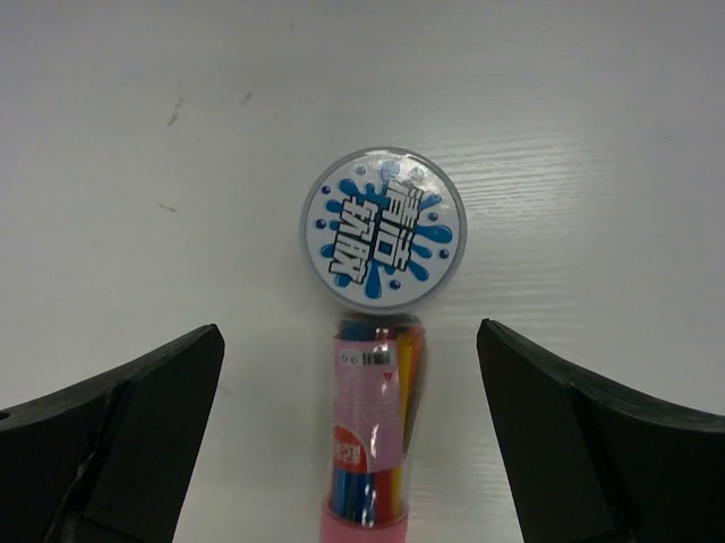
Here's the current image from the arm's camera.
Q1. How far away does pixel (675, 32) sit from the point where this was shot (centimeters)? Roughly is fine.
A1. 22cm.

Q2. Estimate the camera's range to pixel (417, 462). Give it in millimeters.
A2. 235mm.

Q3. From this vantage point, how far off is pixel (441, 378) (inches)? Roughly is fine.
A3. 9in.

